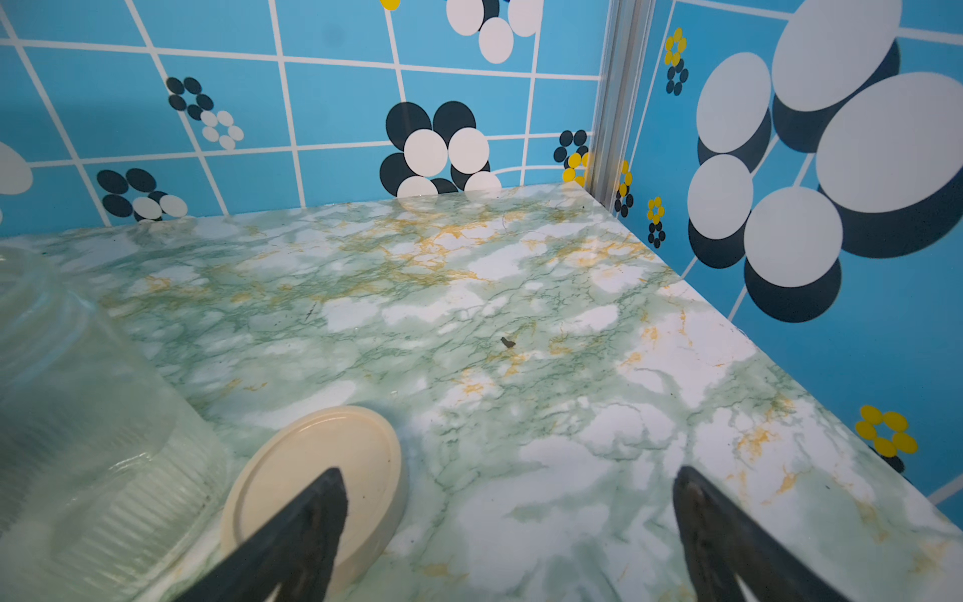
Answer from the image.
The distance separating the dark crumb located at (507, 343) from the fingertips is 0.169 metres.
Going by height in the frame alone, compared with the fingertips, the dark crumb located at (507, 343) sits higher.
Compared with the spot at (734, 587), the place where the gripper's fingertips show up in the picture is higher.
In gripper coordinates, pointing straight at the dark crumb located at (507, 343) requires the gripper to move down.
